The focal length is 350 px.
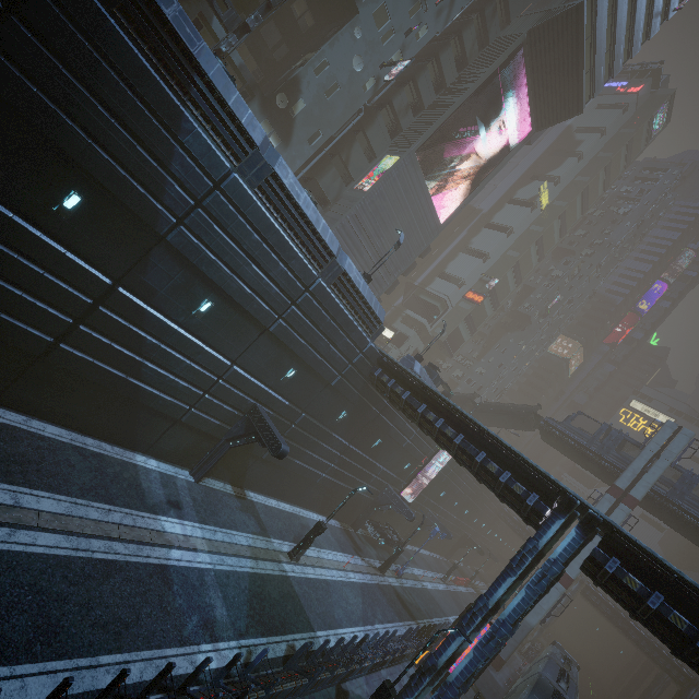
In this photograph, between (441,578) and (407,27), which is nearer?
(407,27)

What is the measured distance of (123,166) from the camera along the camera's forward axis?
11250 millimetres

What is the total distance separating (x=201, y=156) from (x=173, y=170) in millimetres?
1101

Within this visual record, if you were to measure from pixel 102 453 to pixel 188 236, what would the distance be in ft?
31.6

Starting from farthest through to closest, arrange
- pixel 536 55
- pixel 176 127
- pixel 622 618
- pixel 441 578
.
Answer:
pixel 622 618 > pixel 441 578 > pixel 536 55 > pixel 176 127

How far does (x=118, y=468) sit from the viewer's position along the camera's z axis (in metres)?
14.6

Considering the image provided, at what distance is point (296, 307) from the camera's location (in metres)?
17.6

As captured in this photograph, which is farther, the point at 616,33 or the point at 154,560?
the point at 616,33

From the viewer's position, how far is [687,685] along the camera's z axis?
40.6m

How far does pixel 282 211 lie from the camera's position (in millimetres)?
15180

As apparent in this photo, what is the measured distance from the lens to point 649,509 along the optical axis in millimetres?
33594

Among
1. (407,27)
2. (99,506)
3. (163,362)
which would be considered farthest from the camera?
(407,27)

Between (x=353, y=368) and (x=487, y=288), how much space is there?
42.8m

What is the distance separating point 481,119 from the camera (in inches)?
1763

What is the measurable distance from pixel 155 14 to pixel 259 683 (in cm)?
2047

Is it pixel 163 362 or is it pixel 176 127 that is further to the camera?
pixel 163 362

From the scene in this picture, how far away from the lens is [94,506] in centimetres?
1212

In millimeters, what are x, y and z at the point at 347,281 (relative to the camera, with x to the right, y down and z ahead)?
(-90, -3745, 19172)

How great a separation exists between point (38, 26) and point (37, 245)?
18.6 ft

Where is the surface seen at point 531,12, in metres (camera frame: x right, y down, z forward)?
(16.64, -30.83, 31.98)

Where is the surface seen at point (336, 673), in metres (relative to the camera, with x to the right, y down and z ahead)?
(-0.48, 12.47, 13.46)

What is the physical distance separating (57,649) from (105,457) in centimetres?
759

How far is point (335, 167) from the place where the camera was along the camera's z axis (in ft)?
100.0
